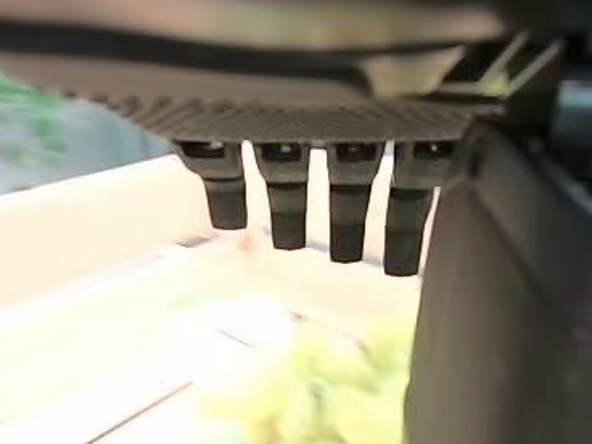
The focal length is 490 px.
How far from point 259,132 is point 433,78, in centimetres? roughly 3.3 centimetres
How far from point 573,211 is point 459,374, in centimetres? roughly 2.8 centimetres
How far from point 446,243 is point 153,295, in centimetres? roughly 30.4 centimetres
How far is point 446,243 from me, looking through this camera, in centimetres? roughly 6.9 centimetres
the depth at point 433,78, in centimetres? roughly 5.9 centimetres
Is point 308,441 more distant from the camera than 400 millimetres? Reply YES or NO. NO
